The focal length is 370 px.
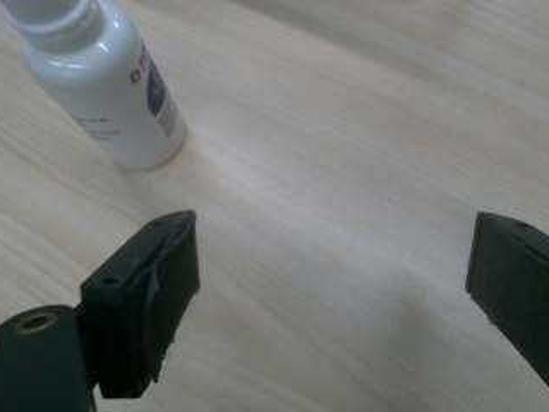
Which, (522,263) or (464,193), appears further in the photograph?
(464,193)

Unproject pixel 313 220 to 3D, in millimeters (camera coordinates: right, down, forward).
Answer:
(14, 5, 135)

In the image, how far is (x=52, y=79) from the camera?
101 mm

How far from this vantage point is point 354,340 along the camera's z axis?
0.12 metres

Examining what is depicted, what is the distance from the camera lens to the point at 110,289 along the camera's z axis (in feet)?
0.20

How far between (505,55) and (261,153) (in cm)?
11.8

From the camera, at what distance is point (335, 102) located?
0.15m

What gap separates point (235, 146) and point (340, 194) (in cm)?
4.5

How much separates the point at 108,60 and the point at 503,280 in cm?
11.1

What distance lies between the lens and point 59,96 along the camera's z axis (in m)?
0.11

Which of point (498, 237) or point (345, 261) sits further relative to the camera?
point (345, 261)

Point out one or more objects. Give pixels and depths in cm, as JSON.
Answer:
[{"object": "bottle", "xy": [102, 81], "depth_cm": 10.3}]

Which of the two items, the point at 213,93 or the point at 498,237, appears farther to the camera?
the point at 213,93

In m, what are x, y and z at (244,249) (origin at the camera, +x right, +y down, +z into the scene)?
(-0.010, 0.015, 0.132)

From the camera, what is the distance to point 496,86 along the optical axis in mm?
154

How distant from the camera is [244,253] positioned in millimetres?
132

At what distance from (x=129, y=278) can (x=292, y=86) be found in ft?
0.38

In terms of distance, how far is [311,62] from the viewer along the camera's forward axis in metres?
0.16
